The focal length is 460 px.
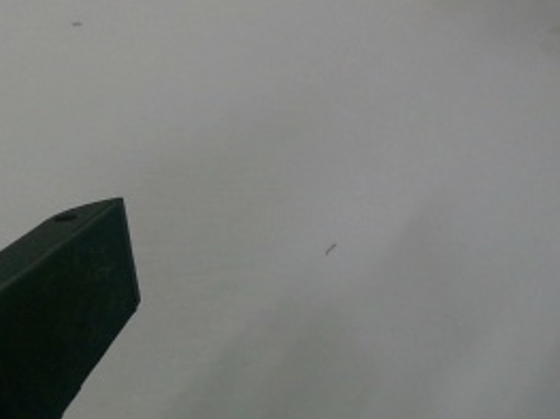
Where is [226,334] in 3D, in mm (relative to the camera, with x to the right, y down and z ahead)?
(-16, 39, 146)

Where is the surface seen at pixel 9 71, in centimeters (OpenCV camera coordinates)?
(-11.2, -5.7, 20.9)

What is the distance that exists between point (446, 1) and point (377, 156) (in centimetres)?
10.9

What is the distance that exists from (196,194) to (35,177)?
5.9 centimetres

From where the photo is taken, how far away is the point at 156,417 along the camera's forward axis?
0.133 metres

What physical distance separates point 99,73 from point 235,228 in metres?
0.098

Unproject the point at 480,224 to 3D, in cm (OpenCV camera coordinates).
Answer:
(7.4, 0.6, 16.4)

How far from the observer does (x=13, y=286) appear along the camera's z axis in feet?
0.215

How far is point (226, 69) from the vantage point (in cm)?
20.8

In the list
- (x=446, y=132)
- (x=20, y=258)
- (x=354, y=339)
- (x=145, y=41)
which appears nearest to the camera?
(x=20, y=258)

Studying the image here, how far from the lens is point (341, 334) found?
0.144 m

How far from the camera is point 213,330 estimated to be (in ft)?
0.481

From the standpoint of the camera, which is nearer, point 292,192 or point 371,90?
point 292,192

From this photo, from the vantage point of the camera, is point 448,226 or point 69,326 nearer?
point 69,326

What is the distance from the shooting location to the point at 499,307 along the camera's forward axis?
0.146 metres

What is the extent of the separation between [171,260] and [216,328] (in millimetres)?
29

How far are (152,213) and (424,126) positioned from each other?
11.3 cm

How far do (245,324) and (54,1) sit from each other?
0.608ft

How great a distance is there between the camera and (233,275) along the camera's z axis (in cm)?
15.6

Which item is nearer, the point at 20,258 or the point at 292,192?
the point at 20,258

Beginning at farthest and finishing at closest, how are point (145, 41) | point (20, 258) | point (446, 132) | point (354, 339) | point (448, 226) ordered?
point (145, 41)
point (446, 132)
point (448, 226)
point (354, 339)
point (20, 258)

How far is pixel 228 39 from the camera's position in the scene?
218 millimetres

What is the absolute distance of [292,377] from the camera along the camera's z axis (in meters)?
0.138
